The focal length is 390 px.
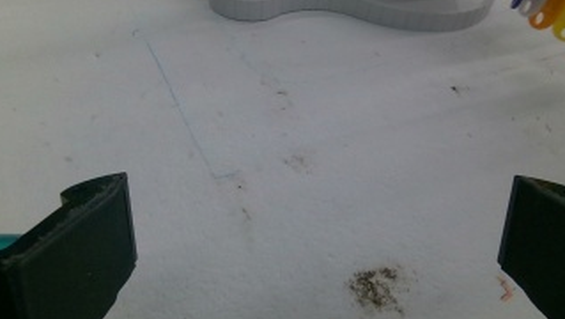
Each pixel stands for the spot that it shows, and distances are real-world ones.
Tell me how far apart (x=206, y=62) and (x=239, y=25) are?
5.3 cm

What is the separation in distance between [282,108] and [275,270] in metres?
0.101

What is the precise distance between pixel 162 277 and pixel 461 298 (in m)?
0.123

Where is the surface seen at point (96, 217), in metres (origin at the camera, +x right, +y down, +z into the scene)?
(-0.035, 0.011, 0.072)

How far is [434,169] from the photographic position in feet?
0.671

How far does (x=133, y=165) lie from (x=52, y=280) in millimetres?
136

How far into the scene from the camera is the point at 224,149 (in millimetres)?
200

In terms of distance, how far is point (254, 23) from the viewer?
0.287m

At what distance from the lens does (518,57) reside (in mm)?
288

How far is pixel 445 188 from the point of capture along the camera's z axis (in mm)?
196

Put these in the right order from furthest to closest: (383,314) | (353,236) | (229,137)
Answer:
(229,137) > (353,236) > (383,314)

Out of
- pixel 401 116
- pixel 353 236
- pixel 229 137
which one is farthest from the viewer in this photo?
pixel 401 116

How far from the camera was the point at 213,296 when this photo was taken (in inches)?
5.87

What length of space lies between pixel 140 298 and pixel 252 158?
0.085m

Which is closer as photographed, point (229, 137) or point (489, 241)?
point (489, 241)

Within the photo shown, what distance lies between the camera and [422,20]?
296mm

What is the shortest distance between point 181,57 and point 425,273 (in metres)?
0.193

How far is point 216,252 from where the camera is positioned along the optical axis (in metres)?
0.162

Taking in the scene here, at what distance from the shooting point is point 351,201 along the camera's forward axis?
0.185m

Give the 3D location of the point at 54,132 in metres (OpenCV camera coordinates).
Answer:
(-0.119, -0.014, 0.199)

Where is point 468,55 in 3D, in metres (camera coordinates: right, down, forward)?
(0.136, -0.076, 0.284)

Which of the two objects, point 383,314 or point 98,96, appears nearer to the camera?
point 383,314

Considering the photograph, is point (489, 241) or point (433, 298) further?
point (489, 241)
